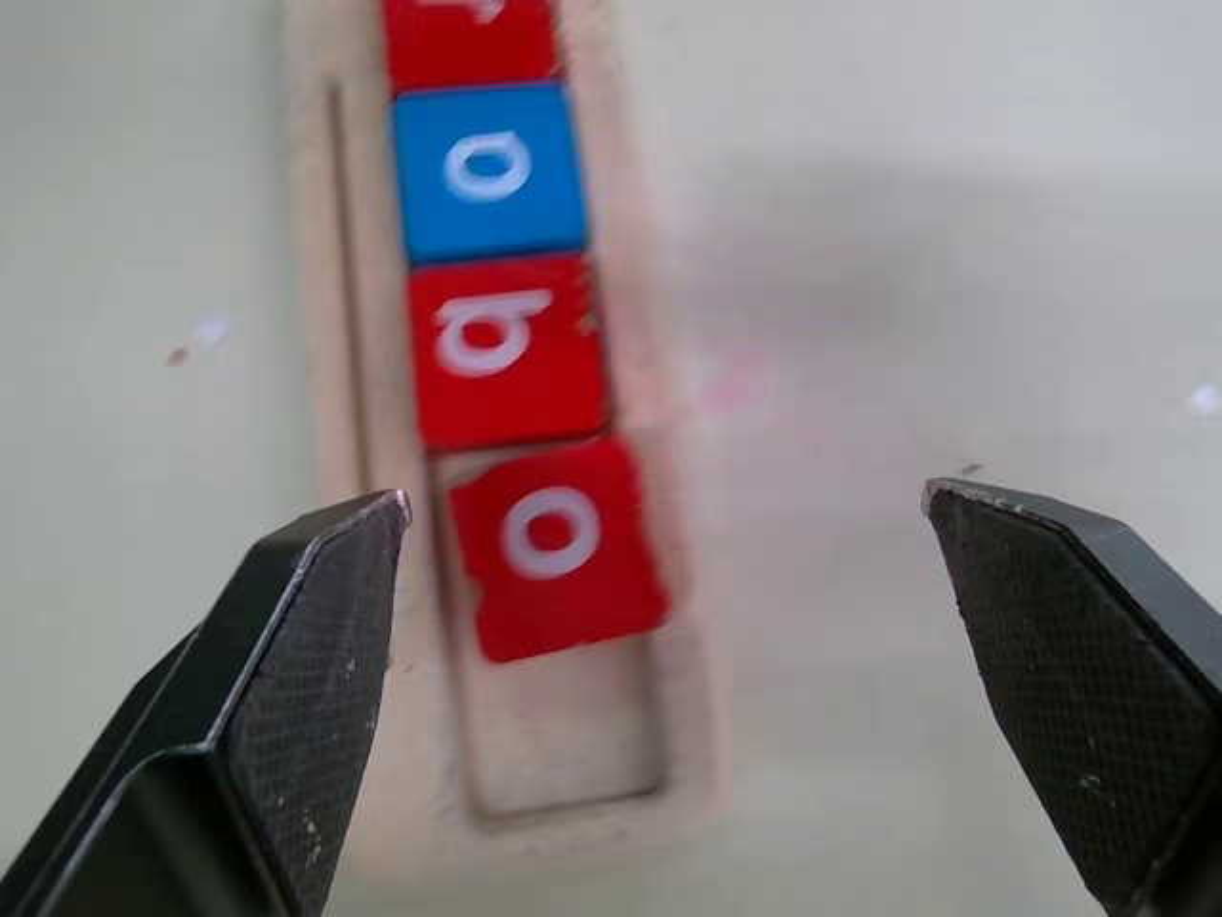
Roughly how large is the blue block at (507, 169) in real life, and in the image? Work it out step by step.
True size ~ 3.0 cm
Edge pixels: (400, 180), (577, 163)
Size in the image = sqrt((577 - 400)**2 + (180 - 163)**2) = 178 px
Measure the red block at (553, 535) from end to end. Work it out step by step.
True size ~ 2.9 cm
Edge pixels: (535, 456), (579, 644)
Size in the image = sqrt((579 - 535)**2 + (644 - 456)**2) = 193 px
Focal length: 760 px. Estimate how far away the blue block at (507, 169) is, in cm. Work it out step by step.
Depth = focal length * true size / size in the image = 760 * 3.0 / 178 = 12.8 cm
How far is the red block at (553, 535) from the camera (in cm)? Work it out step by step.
Depth = focal length * true size / size in the image = 760 * 2.9 / 193 = 11.4 cm
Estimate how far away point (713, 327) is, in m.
0.132
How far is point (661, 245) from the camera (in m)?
0.135
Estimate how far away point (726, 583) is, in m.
0.122
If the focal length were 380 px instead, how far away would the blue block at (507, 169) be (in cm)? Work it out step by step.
Depth = focal length * true size / size in the image = 380 * 3.0 / 178 = 6.4 cm
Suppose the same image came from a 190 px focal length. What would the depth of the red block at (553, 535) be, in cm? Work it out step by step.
Depth = focal length * true size / size in the image = 190 * 2.9 / 193 = 2.9 cm
